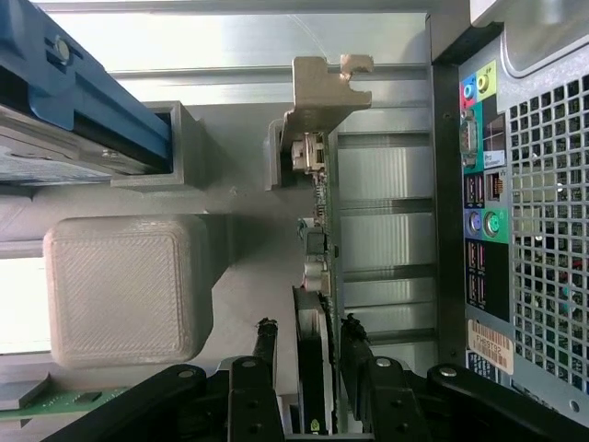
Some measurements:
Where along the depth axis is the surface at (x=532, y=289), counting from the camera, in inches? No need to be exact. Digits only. 6
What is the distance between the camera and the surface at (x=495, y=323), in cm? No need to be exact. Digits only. 18
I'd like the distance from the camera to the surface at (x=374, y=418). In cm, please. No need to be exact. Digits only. 8
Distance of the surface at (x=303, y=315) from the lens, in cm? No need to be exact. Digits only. 14
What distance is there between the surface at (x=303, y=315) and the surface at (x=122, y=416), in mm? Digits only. 74
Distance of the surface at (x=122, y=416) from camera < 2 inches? nope
